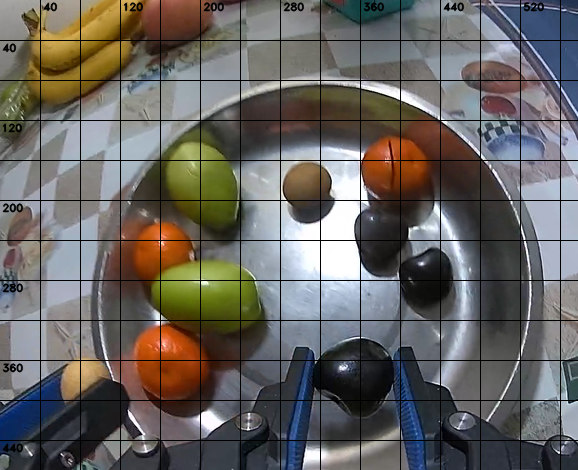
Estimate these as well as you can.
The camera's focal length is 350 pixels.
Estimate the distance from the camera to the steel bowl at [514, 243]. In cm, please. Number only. 13.6
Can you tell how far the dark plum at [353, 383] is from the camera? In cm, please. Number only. 10.6
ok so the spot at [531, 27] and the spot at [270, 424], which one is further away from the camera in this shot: spot at [531, 27]
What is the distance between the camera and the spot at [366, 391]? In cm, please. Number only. 10.5
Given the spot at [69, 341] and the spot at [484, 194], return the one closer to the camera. spot at [484, 194]
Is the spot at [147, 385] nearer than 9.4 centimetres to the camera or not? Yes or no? No.
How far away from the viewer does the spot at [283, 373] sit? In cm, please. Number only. 16.8
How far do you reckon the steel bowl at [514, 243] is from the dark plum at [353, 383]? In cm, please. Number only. 10.1
